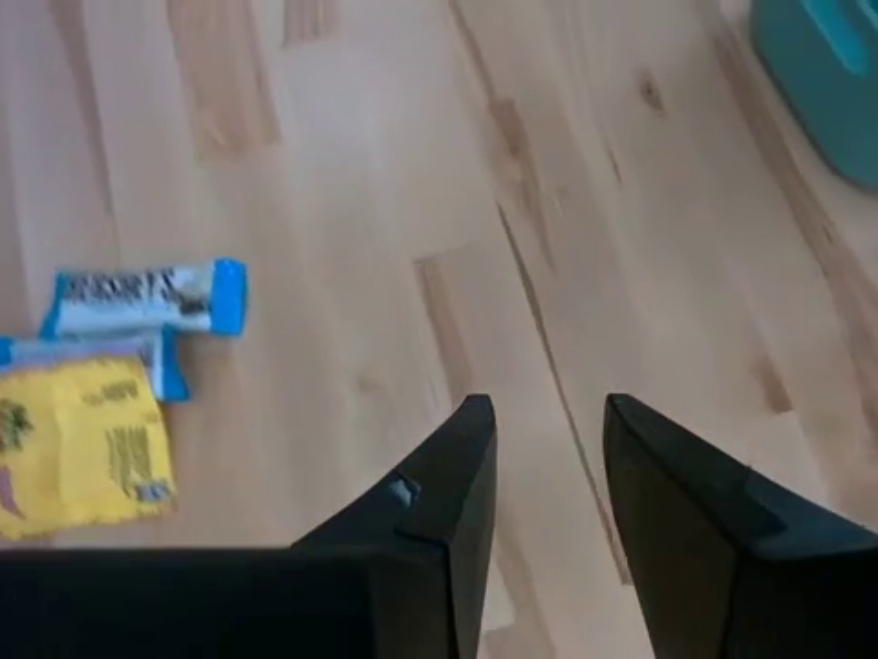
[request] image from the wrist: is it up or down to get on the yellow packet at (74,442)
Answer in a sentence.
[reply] In my own camera frame, to point at the yellow packet at (74,442) I have to go down.
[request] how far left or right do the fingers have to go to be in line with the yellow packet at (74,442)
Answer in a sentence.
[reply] Centering the tool tip on the yellow packet at (74,442) calls for a sideways translation of 19.0 centimeters to the left.
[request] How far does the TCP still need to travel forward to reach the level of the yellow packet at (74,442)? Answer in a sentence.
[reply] The along-axis distance from the fingertips to the yellow packet at (74,442) works out to 11.6 centimeters.
